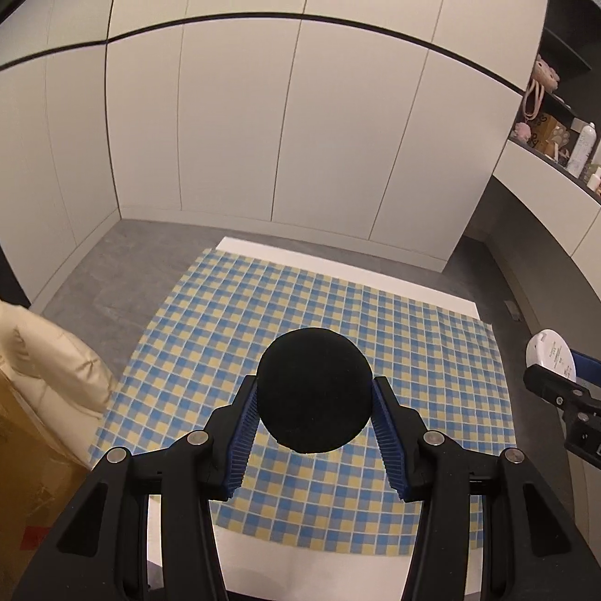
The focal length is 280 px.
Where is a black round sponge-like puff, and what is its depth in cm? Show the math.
Position in the image: (314, 380)
Endpoints: (257, 390), (371, 390)
Size in pixels = 371 − 257 = 114 px
Physical size ≈ 4.4 cm
Depth = focal length × physical size ÷ size in pixels = 280 × 4.4 ÷ 114 = 10.8 cm
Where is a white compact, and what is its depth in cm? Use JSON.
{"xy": [547, 349], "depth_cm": 15.0}
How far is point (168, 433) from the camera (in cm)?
28.0
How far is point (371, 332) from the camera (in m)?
0.438
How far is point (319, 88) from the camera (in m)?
0.812
